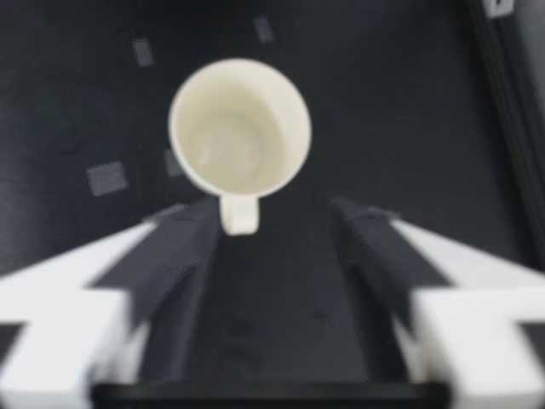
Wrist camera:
**How far is the empty cup near (239, 129) from where the picture was taken in cm?**
Approximately 37.3 centimeters.

**Which one is more distant from the lens: the surface at (98, 150) or the surface at (512, 311)?**
Looks like the surface at (98, 150).

**Who's farther from the camera here, the surface at (296, 248) or the surface at (495, 279)?**
Probably the surface at (296, 248).

**Depth reading at the surface at (102, 26) in cm?**
About 37.3 centimeters from the camera.

**How far off is the surface at (532, 67) from whoever took this picture in cm?**
Roughly 43.5 centimeters from the viewpoint.

**Checking: how far is the surface at (98, 150) from the surface at (532, 67) in cm?**
Somewhere around 34.2 centimeters.

**How far away from the viewer does the surface at (446, 176) sit in cm?**
It's 41.1 centimeters away.

**How far off is the surface at (495, 279) from the empty cup near (239, 129) in cm?**
It's about 31.3 centimeters.

